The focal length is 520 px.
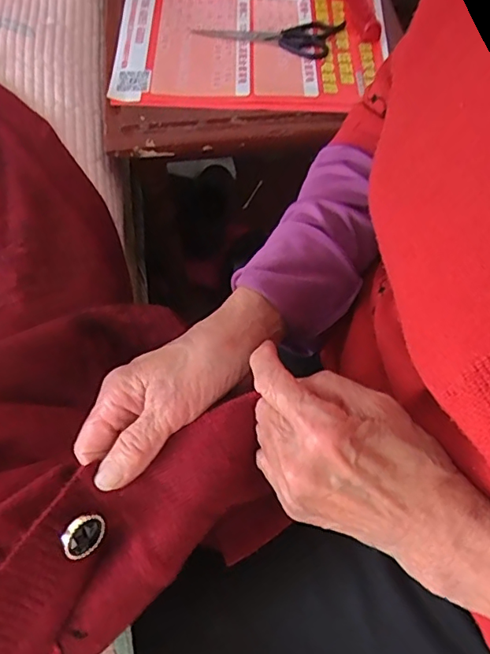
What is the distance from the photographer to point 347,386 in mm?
261

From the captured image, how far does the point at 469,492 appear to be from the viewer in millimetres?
240

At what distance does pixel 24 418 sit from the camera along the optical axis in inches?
13.86

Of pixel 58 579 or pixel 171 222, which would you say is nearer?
pixel 58 579

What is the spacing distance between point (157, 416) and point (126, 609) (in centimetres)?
10.6

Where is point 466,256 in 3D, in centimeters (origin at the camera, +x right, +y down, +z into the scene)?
(9.3, -2.9, 21.7)

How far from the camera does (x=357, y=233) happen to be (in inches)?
13.30

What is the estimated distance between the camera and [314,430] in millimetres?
233

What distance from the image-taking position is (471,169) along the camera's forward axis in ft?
0.721

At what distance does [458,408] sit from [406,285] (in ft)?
0.218

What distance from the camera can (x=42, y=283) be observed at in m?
0.421

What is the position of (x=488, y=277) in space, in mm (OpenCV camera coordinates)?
(97, -20, 207)

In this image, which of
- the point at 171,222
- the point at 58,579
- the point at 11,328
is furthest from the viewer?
the point at 171,222

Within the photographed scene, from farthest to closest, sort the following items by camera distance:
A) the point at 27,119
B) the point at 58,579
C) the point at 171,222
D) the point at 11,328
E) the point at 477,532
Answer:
the point at 171,222, the point at 27,119, the point at 11,328, the point at 58,579, the point at 477,532

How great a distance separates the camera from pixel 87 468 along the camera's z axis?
28.5cm

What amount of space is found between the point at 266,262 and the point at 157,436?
12.0 cm

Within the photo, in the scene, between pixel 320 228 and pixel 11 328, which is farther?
pixel 11 328

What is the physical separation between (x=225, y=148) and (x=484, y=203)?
0.351m

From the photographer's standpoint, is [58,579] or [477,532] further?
[58,579]

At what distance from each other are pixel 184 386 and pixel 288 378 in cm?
5.8

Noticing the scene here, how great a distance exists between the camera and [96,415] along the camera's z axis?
0.949 feet

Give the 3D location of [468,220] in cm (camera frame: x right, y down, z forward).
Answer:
(9.4, -4.5, 21.9)

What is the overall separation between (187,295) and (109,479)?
61.1cm
